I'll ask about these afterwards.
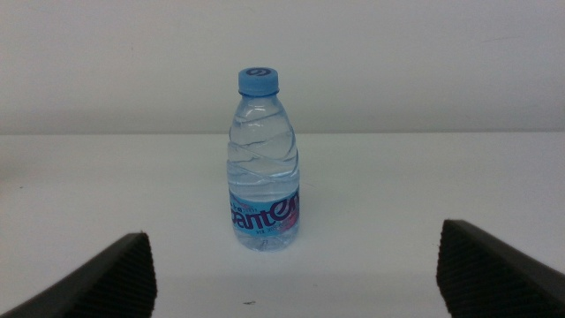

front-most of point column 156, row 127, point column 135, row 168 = point column 135, row 168
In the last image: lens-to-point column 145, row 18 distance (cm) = 55.2
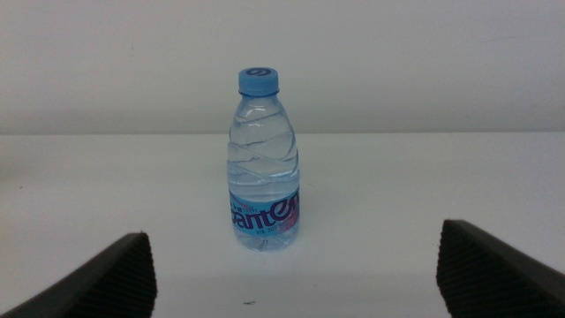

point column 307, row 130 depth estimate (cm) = 62.9
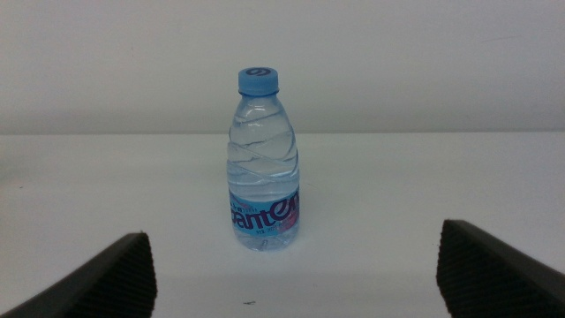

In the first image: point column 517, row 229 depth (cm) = 39.7
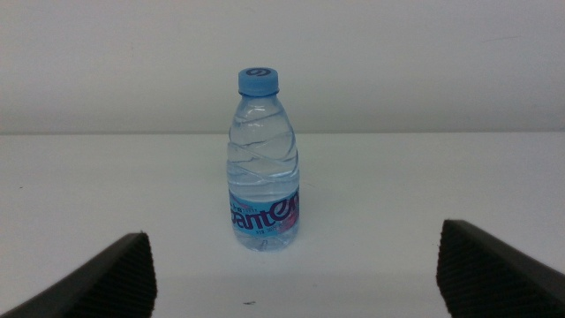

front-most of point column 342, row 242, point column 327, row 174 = point column 342, row 242
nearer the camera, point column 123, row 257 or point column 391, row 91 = point column 123, row 257
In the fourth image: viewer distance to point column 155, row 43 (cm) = 56.6
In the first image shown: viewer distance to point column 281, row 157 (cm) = 31.6
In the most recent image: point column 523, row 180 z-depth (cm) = 47.2
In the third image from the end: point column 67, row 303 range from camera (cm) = 8.6
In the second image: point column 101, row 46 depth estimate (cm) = 57.2
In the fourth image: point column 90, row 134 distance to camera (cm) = 63.6
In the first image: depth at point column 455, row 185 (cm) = 46.3
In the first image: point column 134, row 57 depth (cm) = 57.8
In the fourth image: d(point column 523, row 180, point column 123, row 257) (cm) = 49.4
